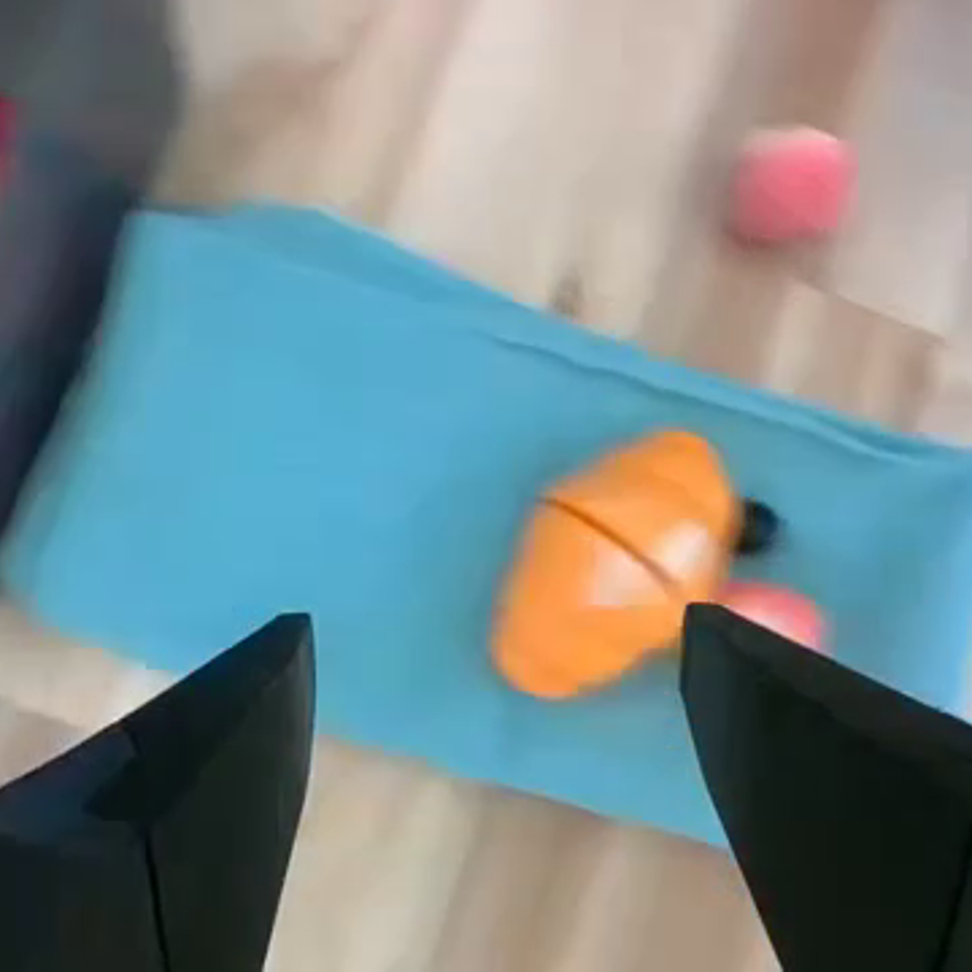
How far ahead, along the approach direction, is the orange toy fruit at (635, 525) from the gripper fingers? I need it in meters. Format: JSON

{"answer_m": 0.080}

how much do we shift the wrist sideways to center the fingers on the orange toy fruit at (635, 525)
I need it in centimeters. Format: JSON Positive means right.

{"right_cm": 3.8}

